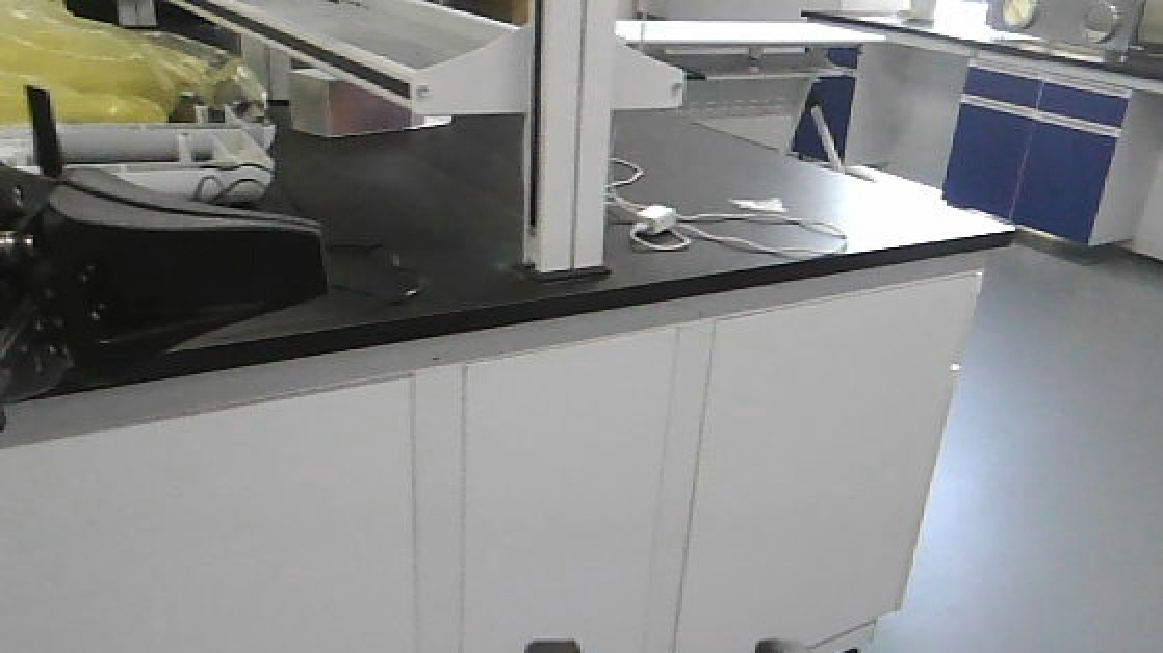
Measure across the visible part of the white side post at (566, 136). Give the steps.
Actual size ~ 8.9 cm
Endpoints: (528, 135), (609, 139)
Apparent size = sqrt((609 - 528)**2 + (139 - 135)**2) = 81 px
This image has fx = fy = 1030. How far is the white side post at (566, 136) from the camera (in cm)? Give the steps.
Distance = focal length * actual size / apparent size = 1030 * 8.9 / 81 = 113.2 cm
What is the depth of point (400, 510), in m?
1.120
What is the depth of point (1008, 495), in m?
2.454
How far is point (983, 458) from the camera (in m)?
2.615
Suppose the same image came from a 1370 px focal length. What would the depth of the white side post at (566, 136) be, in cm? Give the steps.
Distance = focal length * actual size / apparent size = 1370 * 8.9 / 81 = 150.5 cm
